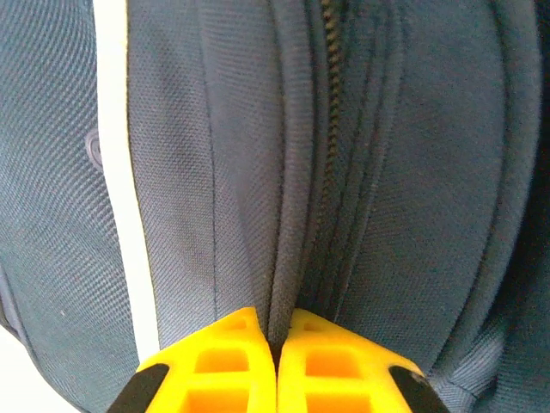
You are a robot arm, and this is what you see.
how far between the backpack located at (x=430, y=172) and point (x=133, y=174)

Somewhere around 8.0 cm.

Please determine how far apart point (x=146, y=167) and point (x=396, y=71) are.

6.8 cm

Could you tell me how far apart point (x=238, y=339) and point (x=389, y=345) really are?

roughly 5.4 cm

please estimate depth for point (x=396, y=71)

Approximately 7.5 cm.

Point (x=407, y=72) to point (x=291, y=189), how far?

It comes to 3.8 cm.

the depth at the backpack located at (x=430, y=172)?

Maybe 8.5 cm.

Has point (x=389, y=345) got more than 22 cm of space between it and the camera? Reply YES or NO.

NO

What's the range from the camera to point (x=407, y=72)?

About 7.6 cm.

